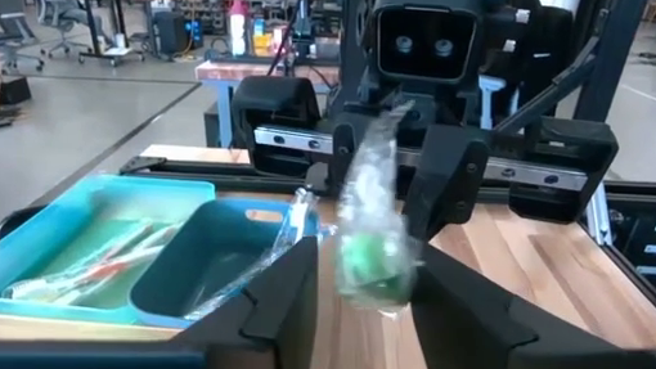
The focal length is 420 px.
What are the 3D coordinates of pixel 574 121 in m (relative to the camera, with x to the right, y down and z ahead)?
(0.116, -0.030, 0.197)

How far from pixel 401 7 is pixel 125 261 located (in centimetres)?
43.7

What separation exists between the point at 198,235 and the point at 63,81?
5.035 metres

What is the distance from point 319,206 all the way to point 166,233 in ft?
0.752

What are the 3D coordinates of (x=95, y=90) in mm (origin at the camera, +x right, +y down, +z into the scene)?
(-2421, -979, 4316)

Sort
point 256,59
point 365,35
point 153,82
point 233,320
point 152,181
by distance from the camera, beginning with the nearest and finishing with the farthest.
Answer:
point 233,320 → point 365,35 → point 152,181 → point 256,59 → point 153,82

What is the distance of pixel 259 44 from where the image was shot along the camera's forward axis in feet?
6.061

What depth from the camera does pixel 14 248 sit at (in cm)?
44.6

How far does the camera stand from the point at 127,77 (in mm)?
4769

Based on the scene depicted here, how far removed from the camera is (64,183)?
254.7cm

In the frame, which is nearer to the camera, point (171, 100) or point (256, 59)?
point (256, 59)

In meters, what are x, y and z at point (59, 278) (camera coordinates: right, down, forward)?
(-0.286, 0.100, 0.436)

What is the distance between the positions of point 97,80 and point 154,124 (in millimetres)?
1766

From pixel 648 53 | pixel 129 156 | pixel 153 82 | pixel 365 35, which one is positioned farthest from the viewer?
pixel 648 53

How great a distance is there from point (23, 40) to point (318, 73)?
16.086ft

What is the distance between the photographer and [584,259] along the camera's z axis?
21.84 inches

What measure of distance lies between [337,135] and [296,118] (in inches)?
1.40

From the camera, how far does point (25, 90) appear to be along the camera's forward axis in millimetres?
3902

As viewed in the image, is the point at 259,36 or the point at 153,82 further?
the point at 153,82

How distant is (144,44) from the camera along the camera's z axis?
5420 mm

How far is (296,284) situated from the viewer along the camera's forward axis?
7.7cm

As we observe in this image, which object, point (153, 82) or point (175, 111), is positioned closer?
point (175, 111)

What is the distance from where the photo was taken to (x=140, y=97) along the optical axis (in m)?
4.162
